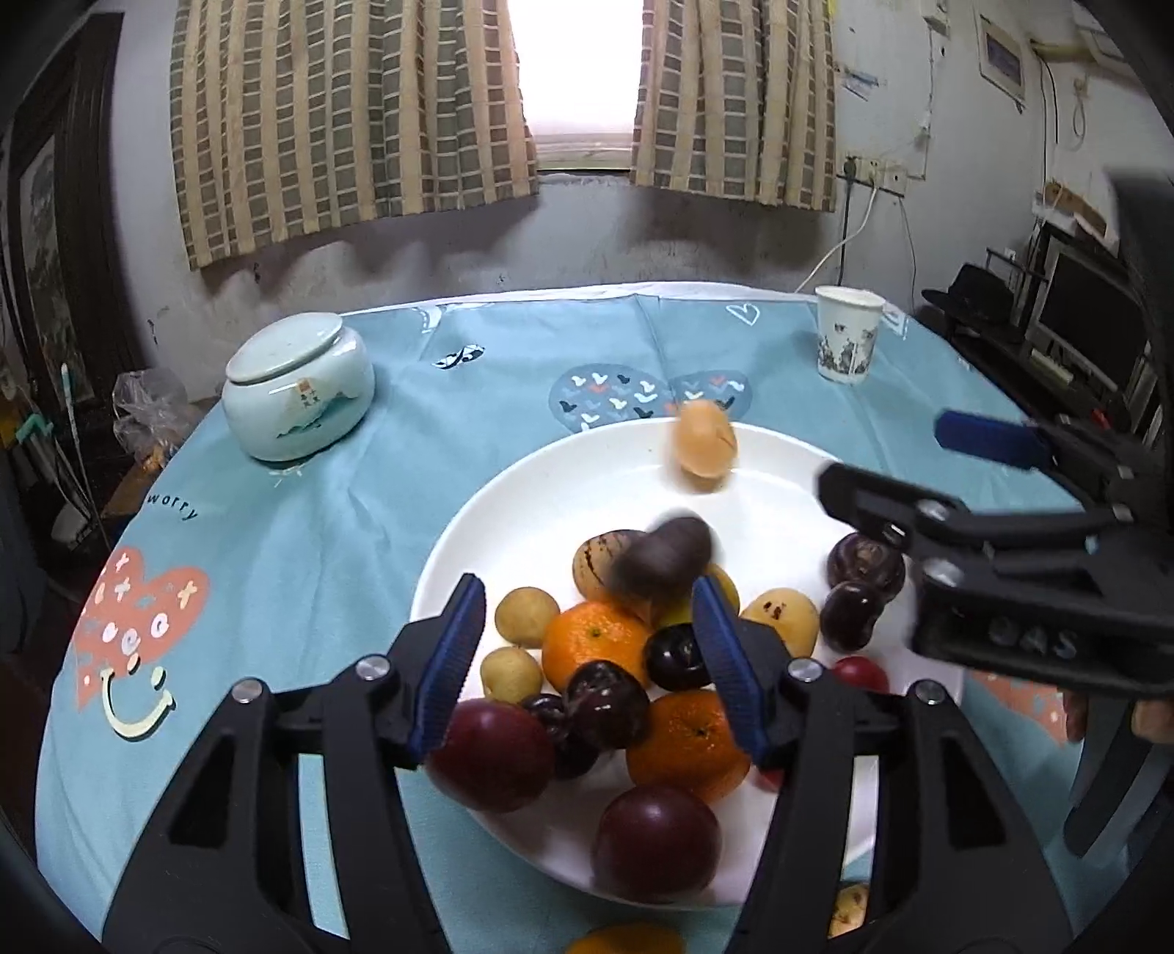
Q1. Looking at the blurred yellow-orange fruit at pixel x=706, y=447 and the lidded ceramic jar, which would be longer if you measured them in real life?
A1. the lidded ceramic jar

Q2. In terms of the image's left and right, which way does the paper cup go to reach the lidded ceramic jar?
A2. left

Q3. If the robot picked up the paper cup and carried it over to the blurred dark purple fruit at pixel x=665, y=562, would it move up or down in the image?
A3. down

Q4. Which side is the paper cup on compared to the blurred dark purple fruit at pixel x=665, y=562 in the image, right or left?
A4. right

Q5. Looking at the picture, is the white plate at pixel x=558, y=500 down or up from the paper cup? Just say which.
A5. down

